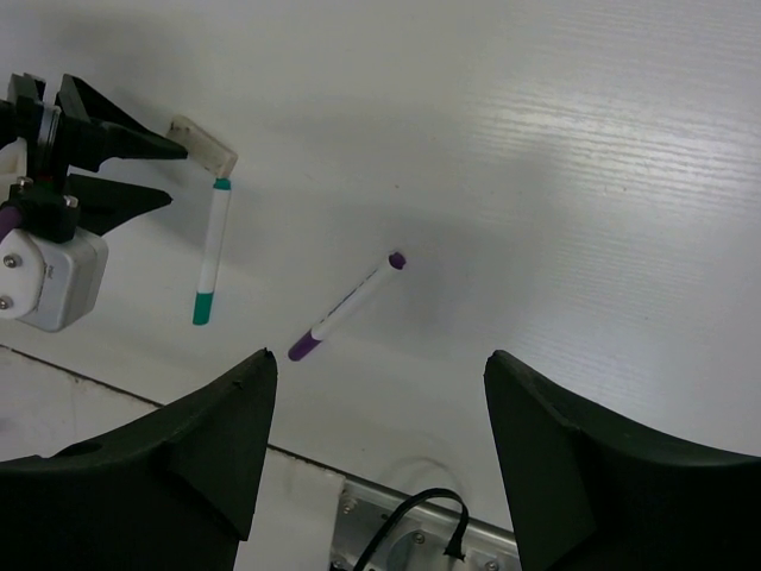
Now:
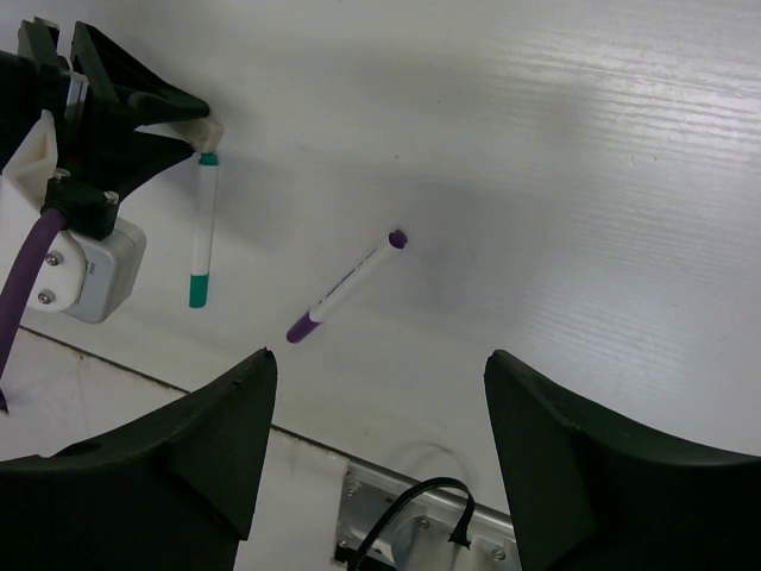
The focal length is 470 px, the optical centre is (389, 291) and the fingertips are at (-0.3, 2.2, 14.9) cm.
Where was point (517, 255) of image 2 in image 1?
[506, 275]
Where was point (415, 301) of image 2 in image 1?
[412, 320]
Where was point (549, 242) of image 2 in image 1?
[535, 263]
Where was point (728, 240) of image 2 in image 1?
[689, 260]
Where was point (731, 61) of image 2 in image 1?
[684, 108]
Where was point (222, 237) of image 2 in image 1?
[230, 258]
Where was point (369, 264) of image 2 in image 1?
[371, 284]
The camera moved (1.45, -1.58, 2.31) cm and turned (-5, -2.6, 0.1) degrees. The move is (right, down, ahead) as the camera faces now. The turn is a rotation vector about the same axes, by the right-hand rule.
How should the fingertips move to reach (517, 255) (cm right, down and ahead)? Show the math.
Same point in image 1: (506, 275)
Lens distortion: small
With the camera's turn undone = (506, 275) rotated by (5, 2.6, -0.1) degrees = (530, 233)
Shift in y = 233 − 255 = -22 px
Pixels from centre = 233 − 291 = -58 px
Depth = (focal length × move down − pixels from centre × move ahead) / shift = (470 × (-1.58) − (-58) × 2.31) / (-22) = (-742.6 − (-133.98)) / (-22) = -608.62 / (-22) = 27.7 cm
Right of the camera = (x − centre x) × depth / focal length = (517 − 389) × 27.7 / 470 = 7.5 cm
Down from the camera = (y − centre y) × depth / focal length = (255 − 291) × 27.7 / 470 = -2.1 cm
From the fingertips = (right, down, depth) − fingertips = (7.5, -2.1, 27.7) − (-0.3, 2.2, 14.9) = (7.8, -4.3, 12.8) cm
Would closing now pinch that exact spot? no
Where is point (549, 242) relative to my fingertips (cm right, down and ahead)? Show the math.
Same point in image 1: (535, 263)
Lens distortion: small
With the camera's turn undone = (535, 263) rotated by (5, 2.6, -0.1) degrees = (560, 220)
Shift in y = 220 − 242 = -22 px
Pixels from centre = 220 − 291 = -71 px
Depth = (focal length × move down − pixels from centre × move ahead) / shift = (470 × (-1.58) − (-71) × 2.31) / (-22) = (-742.6 − (-164.01)) / (-22) = -578.59 / (-22) = 26.3 cm
Right of the camera ≈ 9.1 cm
Down from the camera ≈ -2.8 cm
From the fingertips = (right, down, depth) − fingertips = (9.1, -2.8, 26.3) − (-0.3, 2.2, 14.9) = (9.4, -5.0, 11.4) cm
Would closing now pinch that exact spot? no
